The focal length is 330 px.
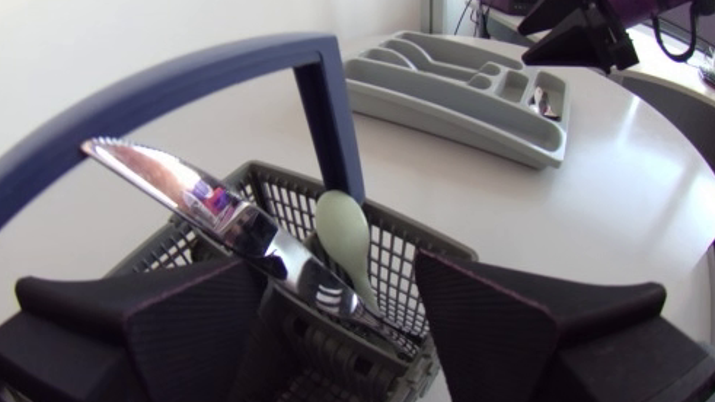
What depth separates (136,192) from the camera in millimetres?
368

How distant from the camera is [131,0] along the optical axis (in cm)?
39.6

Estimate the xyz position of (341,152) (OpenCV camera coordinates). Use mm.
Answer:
(-7, -20, 138)

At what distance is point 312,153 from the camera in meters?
0.409

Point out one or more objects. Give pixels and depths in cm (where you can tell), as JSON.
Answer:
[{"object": "green spoon", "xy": [342, 232], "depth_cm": 14.0}, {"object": "knife", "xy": [179, 195]}]

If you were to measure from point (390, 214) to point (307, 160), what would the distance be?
25.3 centimetres

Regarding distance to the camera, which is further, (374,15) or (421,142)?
(374,15)

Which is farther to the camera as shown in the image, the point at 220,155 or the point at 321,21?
the point at 321,21

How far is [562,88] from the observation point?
480 millimetres

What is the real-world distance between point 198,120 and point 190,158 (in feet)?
0.388

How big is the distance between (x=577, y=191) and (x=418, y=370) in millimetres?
325

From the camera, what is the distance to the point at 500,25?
1.015 meters

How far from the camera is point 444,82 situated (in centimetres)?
43.1

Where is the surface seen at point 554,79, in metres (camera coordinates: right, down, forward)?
(0.359, -0.210, 0.491)

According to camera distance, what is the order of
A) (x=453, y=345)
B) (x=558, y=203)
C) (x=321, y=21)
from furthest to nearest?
(x=321, y=21) → (x=558, y=203) → (x=453, y=345)

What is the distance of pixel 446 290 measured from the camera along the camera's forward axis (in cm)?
8.8

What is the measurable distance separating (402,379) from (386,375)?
18 mm

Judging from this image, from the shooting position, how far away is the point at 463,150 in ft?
1.298
